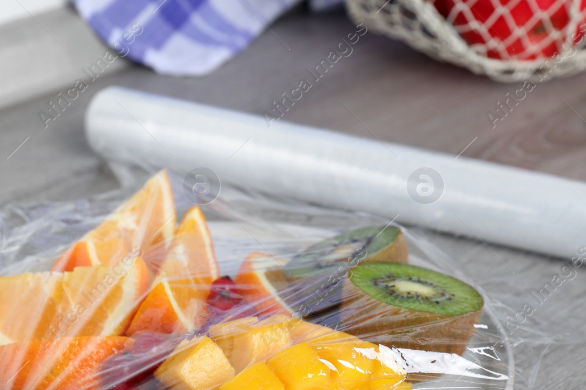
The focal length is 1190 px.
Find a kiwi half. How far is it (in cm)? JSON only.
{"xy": [409, 308], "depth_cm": 43.5}
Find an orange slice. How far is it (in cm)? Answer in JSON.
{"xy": [52, 303], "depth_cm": 45.0}
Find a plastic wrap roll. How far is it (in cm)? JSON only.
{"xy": [408, 185], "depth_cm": 58.1}
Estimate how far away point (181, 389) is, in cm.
40.7
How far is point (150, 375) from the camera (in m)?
0.42
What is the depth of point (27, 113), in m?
0.76
